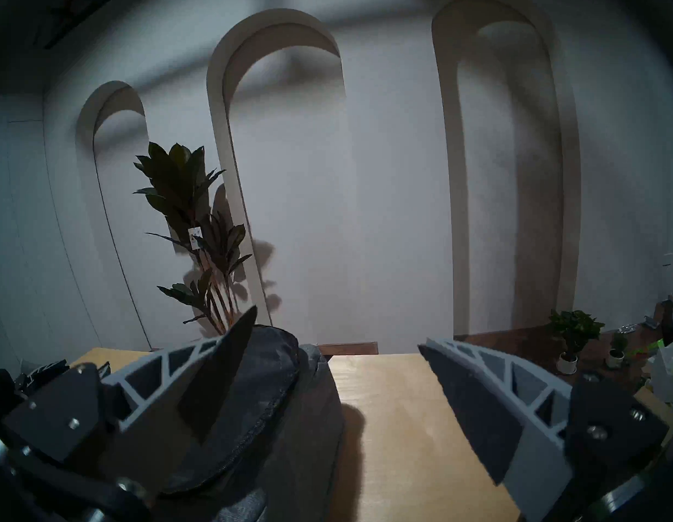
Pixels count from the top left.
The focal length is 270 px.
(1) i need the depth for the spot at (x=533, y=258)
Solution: 5 feet
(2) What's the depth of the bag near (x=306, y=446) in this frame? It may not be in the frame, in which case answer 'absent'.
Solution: 1 foot
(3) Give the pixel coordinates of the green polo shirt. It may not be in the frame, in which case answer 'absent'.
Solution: absent
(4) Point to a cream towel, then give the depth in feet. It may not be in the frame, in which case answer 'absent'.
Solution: absent
